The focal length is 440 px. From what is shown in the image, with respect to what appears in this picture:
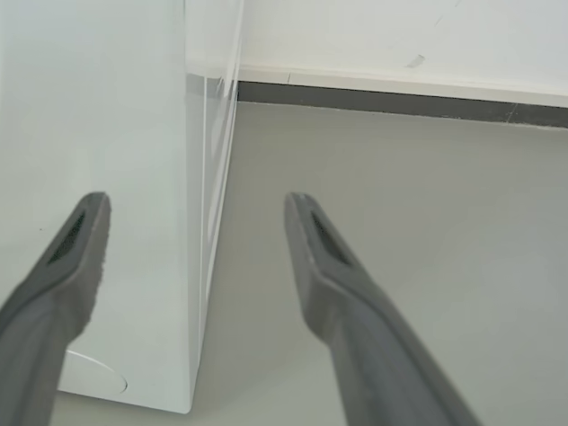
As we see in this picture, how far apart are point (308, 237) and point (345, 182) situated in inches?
25.11

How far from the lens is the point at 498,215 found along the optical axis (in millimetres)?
717

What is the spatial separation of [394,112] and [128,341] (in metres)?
0.687

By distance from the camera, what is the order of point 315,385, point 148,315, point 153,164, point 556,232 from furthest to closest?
point 556,232 > point 315,385 > point 148,315 > point 153,164

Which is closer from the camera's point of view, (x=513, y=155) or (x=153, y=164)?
(x=153, y=164)

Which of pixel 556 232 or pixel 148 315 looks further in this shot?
pixel 556 232

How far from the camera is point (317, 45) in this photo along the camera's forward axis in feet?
2.537

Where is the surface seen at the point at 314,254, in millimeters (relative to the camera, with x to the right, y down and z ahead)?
(6, 8, 94)

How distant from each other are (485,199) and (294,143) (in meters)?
0.302

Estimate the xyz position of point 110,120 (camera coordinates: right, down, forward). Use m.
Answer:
(-0.072, -0.039, 0.173)

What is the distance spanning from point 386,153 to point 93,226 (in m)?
0.736

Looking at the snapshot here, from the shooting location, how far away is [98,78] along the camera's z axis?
158 millimetres

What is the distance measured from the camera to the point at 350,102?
0.852m

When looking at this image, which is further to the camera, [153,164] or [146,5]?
[153,164]

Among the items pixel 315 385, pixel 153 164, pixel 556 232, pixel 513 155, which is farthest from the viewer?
pixel 513 155

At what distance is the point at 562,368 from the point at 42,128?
60.1 centimetres

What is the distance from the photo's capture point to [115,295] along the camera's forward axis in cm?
27.6

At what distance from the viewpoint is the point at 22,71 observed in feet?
0.505

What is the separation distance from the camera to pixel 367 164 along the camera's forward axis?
2.503ft

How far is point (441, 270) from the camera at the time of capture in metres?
0.635

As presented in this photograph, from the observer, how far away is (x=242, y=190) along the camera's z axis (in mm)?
689

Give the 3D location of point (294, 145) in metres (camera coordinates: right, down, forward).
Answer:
(0.016, -0.118, 0.776)
